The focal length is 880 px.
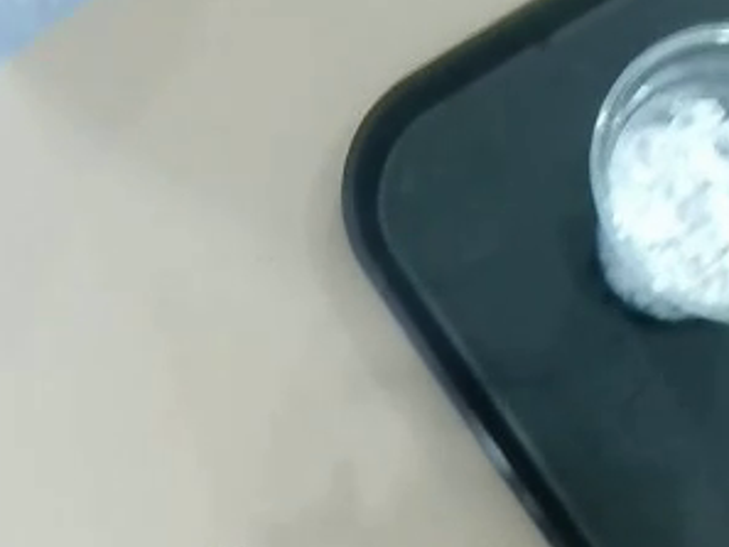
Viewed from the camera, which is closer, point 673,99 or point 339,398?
point 673,99

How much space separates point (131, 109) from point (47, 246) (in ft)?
0.24

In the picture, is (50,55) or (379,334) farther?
(50,55)

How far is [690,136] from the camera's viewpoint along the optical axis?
27.7 centimetres

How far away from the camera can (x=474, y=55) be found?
0.37 metres

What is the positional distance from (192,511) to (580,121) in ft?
0.77

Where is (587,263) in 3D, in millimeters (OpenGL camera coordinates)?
(92, 4, -356)

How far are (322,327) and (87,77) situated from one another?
0.550 ft

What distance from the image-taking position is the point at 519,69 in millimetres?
374

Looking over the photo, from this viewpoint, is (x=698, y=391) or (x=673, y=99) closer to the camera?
(x=673, y=99)

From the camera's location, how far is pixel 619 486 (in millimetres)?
338

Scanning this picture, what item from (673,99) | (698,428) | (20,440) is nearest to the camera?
(673,99)

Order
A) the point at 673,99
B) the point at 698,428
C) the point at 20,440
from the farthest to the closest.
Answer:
the point at 20,440 > the point at 698,428 > the point at 673,99

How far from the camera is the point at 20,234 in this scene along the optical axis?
15.57 inches

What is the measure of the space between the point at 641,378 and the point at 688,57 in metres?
0.14

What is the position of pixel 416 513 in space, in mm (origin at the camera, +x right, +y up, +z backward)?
(19, -97, -349)

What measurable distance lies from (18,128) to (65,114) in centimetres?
2.5

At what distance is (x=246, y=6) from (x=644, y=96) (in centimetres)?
21.1

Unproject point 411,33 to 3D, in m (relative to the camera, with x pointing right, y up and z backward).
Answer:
(0.019, 0.108, -0.389)

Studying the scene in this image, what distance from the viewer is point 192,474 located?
0.36 m

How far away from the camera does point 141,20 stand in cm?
40.5

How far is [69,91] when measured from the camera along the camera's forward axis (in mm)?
404

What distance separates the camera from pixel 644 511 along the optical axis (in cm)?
33.5
